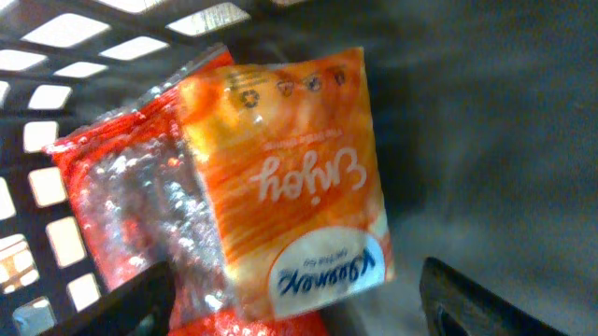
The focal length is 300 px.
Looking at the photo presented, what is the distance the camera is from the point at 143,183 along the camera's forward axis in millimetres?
112

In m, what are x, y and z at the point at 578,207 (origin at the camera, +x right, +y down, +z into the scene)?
(0.081, 0.011, 0.087)

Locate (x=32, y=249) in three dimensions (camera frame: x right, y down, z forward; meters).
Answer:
(-0.130, 0.039, 0.146)

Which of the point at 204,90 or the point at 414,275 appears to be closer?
the point at 204,90

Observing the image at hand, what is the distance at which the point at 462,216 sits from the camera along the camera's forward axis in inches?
3.94

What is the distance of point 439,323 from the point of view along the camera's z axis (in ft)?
0.275

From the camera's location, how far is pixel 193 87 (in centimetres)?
7.7

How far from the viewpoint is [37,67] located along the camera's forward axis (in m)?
0.116

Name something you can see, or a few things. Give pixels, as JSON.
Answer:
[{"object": "basket", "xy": [56, 56]}, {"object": "red mesh bag", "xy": [122, 205]}]

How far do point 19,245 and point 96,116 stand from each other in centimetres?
7.1

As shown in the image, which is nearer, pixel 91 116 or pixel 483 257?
pixel 483 257

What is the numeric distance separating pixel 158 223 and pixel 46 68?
0.078 metres

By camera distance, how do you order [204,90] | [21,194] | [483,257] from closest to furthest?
[204,90] < [483,257] < [21,194]

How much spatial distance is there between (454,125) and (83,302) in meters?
0.200

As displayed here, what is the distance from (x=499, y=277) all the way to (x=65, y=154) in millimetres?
177

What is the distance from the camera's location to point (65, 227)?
158 mm

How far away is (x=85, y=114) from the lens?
14.7 cm

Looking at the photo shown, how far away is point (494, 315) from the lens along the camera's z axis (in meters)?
0.061
